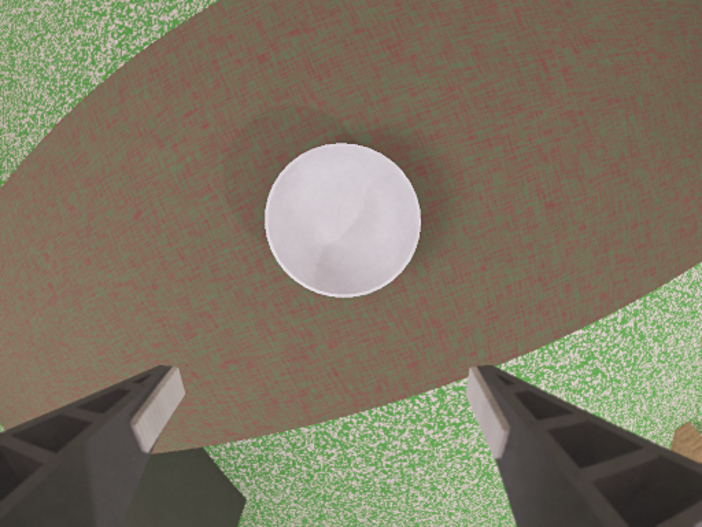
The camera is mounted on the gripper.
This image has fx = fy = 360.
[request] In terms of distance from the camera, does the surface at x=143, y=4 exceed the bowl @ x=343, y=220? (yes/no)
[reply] yes
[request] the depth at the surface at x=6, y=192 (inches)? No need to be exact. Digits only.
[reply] 15
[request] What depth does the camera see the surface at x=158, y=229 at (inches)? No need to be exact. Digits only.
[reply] 15
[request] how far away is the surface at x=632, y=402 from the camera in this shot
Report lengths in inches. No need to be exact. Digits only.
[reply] 43
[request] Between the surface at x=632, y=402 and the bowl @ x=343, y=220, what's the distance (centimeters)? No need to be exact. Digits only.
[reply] 152
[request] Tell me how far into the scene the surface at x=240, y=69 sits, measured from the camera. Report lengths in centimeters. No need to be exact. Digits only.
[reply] 32
